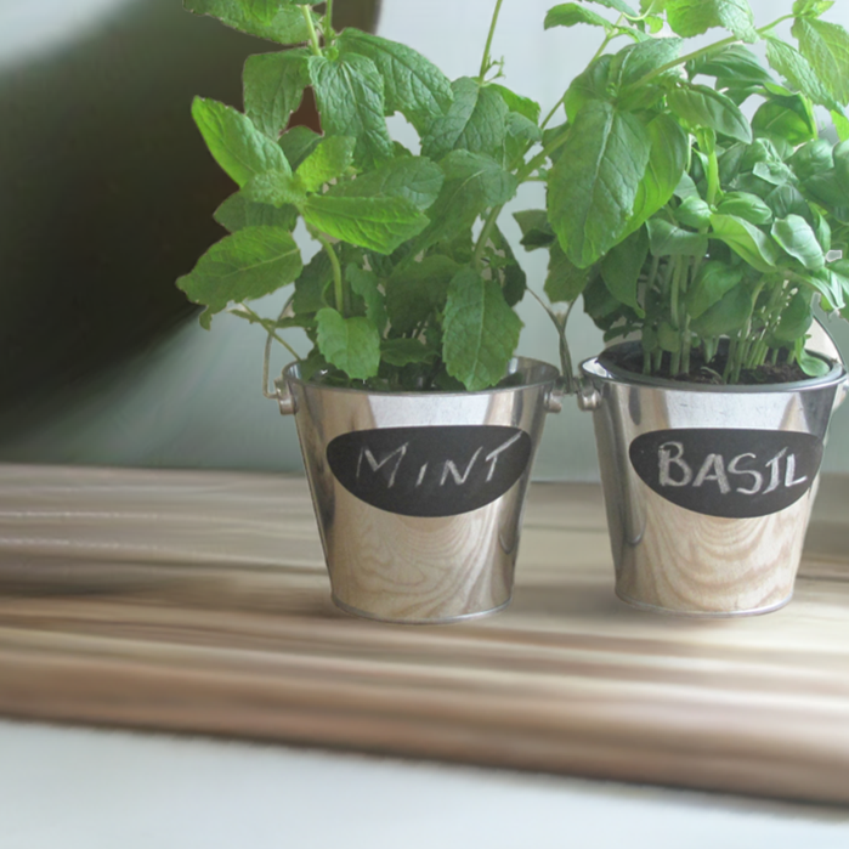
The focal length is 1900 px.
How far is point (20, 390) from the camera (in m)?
0.841
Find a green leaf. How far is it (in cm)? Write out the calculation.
Position in the image: (598, 181)
Opposite edges: (578, 266), (613, 106)
Span in pixels = √((613 − 578)² + (266 − 106)²) = 164 px
True span ≈ 5.5 cm
Distance from the camera = focal length × true span / span in pixels = 1900 × 5.5 / 164 = 63.7 cm
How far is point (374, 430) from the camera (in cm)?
67.3
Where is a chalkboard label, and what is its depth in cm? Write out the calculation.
Position in the image: (430, 468)
Opposite edges: (330, 470), (527, 462)
Span in pixels = √((527 − 330)² + (470 − 462)²) = 197 px
True span ≈ 7.0 cm
Distance from the camera = focal length × true span / span in pixels = 1900 × 7.0 / 197 = 67.5 cm
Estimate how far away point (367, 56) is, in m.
0.676
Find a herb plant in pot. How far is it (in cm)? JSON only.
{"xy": [378, 228], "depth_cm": 63.8}
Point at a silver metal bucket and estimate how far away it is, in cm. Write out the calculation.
Position in the image: (708, 481)
Opposite edges: (701, 615), (713, 386)
Span in pixels = √((713 − 701)² + (615 − 386)²) = 229 px
True span ≈ 8.4 cm
Distance from the camera = focal length × true span / span in pixels = 1900 × 8.4 / 229 = 69.7 cm
